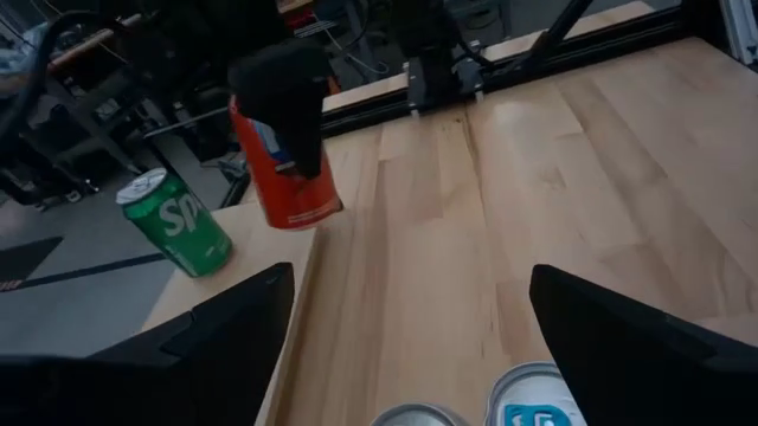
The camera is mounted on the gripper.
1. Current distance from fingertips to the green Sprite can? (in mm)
Around 361 millimeters.
